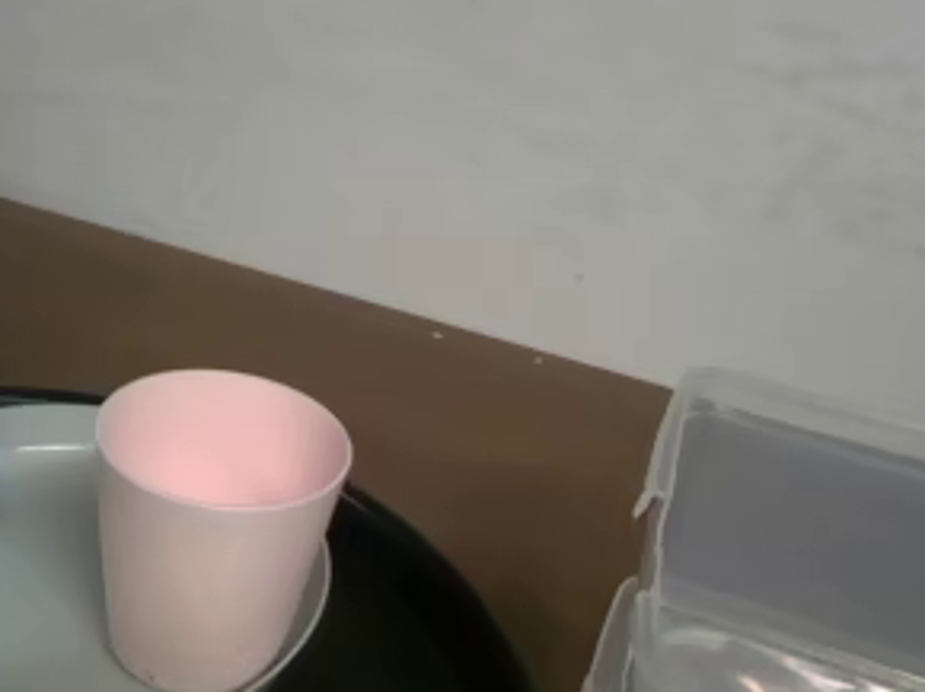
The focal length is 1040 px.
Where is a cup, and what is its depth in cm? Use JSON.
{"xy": [224, 448], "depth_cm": 34.0}
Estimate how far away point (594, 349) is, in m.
0.619
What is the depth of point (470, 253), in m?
0.623
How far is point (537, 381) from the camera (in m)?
0.594
